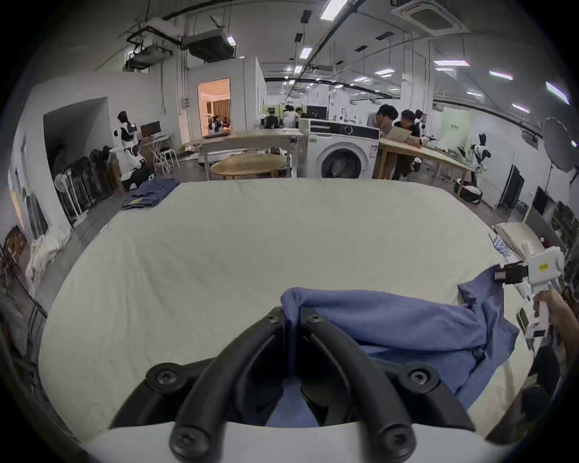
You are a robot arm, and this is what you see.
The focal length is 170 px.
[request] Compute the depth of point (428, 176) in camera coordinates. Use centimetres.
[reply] Roughly 327.0 cm
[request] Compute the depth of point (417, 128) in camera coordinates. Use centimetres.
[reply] Roughly 155.5 cm
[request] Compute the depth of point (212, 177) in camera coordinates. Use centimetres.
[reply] Roughly 147.4 cm
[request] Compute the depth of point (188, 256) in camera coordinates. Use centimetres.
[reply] Roughly 37.3 cm
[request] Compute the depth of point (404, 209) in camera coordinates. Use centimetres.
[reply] Roughly 59.4 cm
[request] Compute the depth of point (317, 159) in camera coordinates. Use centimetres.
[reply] Roughly 121.4 cm
